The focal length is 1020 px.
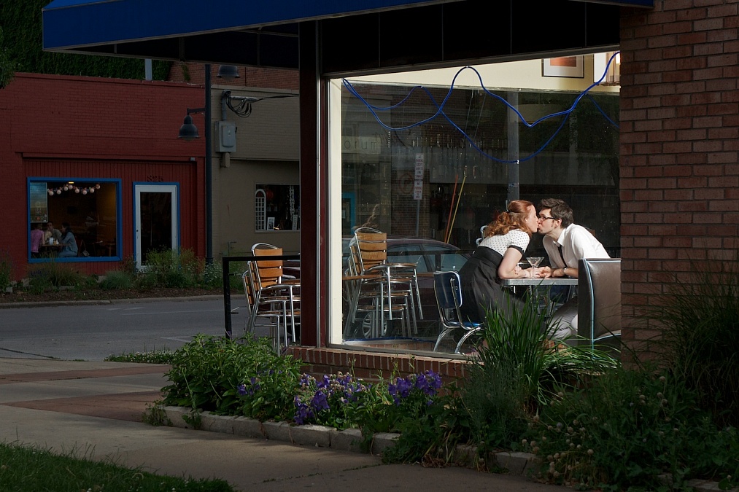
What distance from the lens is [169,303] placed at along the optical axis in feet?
73.2

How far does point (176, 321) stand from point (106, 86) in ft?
37.8

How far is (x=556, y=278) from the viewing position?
844 cm

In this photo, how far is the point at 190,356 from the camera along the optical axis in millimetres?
8016

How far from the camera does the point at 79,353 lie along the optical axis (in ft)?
46.1

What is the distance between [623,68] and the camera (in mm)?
6949

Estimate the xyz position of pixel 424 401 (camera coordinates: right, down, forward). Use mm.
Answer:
(363, 1017, 6656)

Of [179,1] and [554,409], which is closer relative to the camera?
[554,409]

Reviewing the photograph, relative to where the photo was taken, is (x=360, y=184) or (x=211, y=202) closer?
(x=360, y=184)

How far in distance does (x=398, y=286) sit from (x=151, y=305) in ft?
45.7

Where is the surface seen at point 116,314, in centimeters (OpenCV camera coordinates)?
(-487, 132, 1956)

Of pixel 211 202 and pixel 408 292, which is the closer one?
pixel 408 292

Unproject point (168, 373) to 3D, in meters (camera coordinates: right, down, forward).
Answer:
(-1.61, 1.02, 8.16)

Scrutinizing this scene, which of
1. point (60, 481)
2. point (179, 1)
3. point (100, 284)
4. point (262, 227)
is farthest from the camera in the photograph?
point (262, 227)

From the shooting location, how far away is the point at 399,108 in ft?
29.2

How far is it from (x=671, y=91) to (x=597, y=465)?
262 centimetres

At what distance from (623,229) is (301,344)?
3.31 metres

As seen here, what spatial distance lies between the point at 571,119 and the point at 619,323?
188cm

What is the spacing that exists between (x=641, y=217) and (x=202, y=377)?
3491 mm

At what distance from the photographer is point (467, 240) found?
8.66 m

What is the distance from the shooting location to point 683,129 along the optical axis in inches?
262

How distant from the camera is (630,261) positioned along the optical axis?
690cm

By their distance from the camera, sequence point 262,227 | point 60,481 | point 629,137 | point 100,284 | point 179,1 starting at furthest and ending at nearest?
1. point 262,227
2. point 100,284
3. point 179,1
4. point 629,137
5. point 60,481
